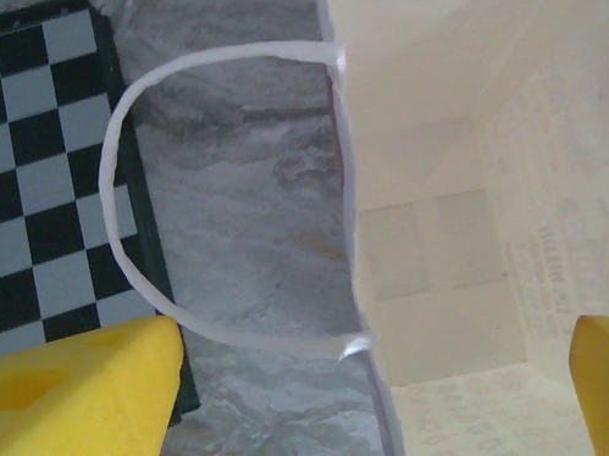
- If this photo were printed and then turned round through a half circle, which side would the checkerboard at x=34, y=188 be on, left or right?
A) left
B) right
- B
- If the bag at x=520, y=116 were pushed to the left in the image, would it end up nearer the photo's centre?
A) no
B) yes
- B
